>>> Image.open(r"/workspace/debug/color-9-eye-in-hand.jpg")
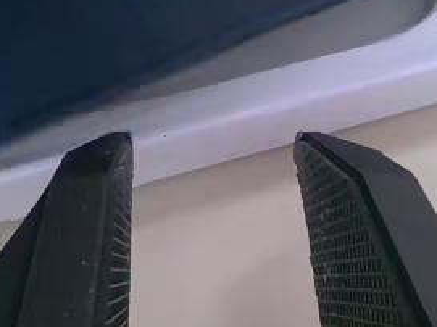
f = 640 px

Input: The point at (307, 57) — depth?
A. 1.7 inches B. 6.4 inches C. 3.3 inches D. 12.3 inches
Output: B.
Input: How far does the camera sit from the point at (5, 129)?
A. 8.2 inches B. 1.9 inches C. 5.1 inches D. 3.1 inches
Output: C.
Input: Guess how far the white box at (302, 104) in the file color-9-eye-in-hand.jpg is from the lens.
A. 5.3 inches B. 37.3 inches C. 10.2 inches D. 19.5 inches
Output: A.
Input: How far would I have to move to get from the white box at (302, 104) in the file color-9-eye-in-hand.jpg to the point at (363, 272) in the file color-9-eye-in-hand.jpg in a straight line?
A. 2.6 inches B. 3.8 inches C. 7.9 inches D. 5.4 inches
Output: A.
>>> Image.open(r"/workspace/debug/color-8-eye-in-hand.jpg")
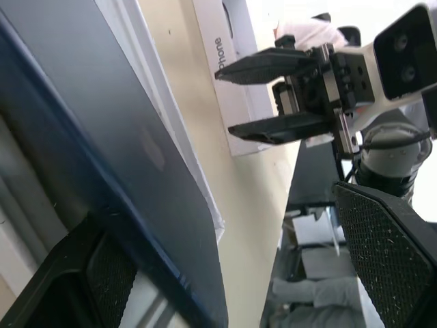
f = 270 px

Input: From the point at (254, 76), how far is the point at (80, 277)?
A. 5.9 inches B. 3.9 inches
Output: A.
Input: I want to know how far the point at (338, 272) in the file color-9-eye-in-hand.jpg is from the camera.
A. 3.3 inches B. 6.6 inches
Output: A.
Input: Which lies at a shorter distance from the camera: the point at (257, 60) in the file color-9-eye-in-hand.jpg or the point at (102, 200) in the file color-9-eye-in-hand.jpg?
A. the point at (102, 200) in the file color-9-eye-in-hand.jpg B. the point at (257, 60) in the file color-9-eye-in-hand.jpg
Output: A.
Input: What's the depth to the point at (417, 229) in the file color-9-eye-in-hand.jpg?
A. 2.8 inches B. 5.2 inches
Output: A.
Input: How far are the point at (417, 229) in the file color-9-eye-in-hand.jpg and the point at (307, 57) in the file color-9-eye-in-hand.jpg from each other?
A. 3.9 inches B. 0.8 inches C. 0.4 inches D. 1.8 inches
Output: A.
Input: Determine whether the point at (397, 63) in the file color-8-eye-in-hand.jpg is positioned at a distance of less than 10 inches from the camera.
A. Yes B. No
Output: A.
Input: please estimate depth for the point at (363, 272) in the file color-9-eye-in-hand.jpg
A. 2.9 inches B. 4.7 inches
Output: A.
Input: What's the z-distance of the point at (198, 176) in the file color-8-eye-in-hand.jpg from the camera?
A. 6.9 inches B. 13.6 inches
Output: A.
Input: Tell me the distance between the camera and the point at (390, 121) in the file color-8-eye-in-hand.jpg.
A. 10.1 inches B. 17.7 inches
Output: A.
